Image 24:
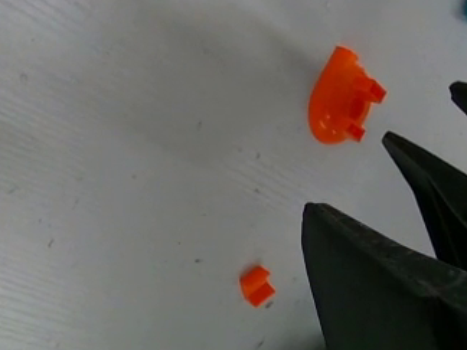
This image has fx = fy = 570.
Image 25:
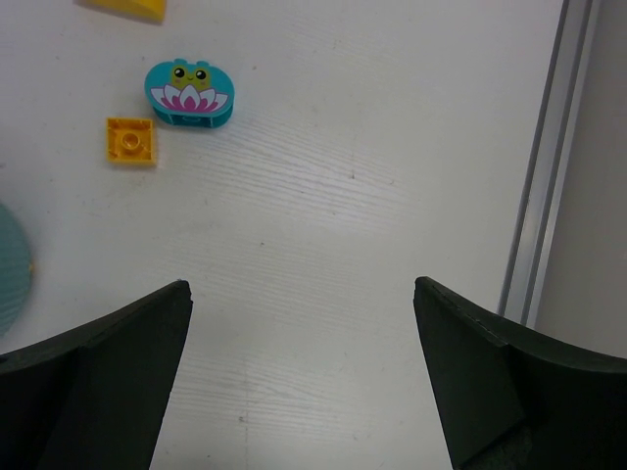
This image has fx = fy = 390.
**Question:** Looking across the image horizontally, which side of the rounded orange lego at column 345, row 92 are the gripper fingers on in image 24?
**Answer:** left

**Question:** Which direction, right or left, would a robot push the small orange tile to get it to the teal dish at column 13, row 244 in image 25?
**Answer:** left

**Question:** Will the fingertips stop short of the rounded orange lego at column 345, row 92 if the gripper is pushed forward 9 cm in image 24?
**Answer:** yes

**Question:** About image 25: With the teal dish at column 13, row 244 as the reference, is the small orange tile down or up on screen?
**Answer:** up

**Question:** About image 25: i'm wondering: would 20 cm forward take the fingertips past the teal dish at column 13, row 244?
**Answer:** yes

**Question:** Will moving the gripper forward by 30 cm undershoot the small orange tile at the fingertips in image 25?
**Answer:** no

